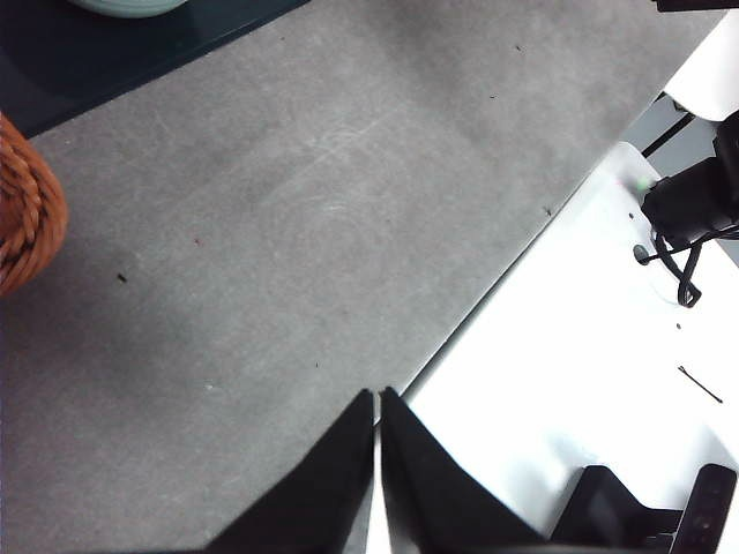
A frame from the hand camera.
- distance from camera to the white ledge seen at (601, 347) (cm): 41.2
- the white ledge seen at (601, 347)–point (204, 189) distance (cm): 31.4
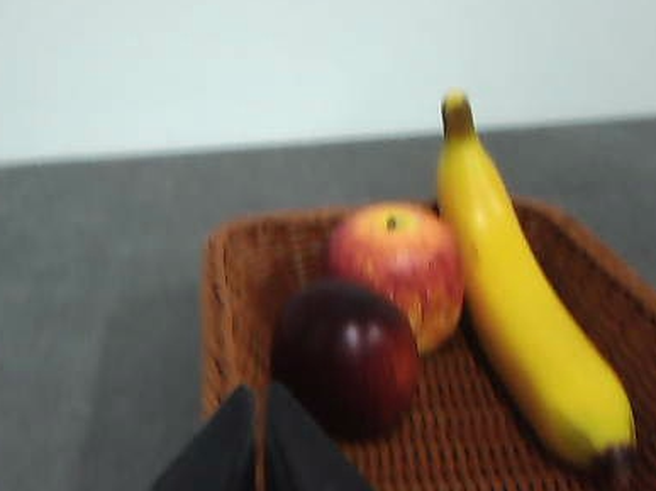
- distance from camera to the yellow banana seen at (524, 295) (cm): 36.1
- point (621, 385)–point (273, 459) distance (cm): 24.7
